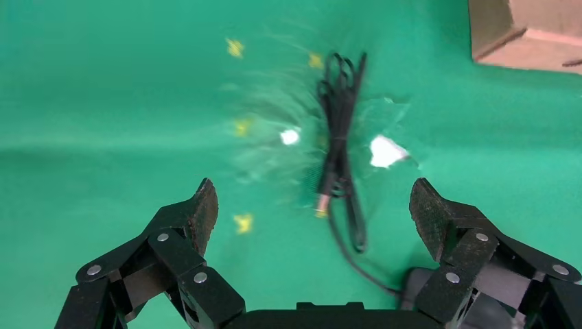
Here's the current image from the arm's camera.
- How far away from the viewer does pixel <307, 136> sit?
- 237 mm.
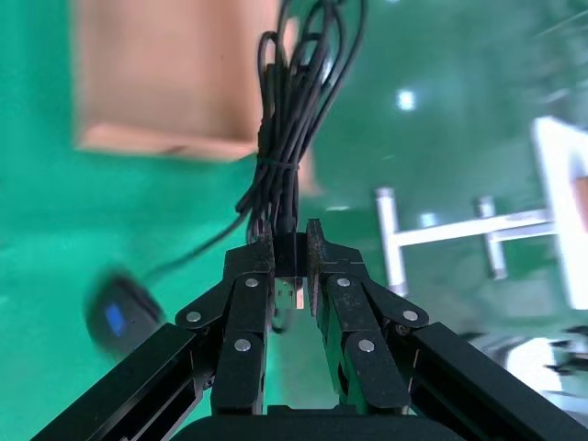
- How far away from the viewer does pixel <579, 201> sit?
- 1303 mm.
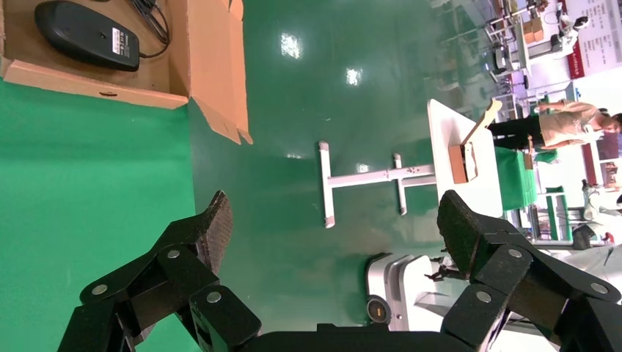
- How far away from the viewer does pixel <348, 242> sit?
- 1955 mm.
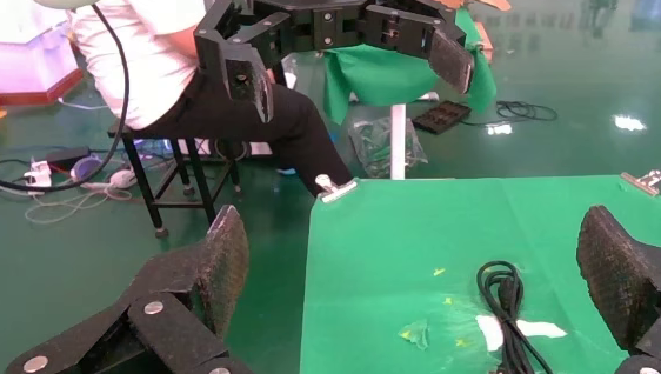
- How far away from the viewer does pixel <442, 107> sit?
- 2665 mm.
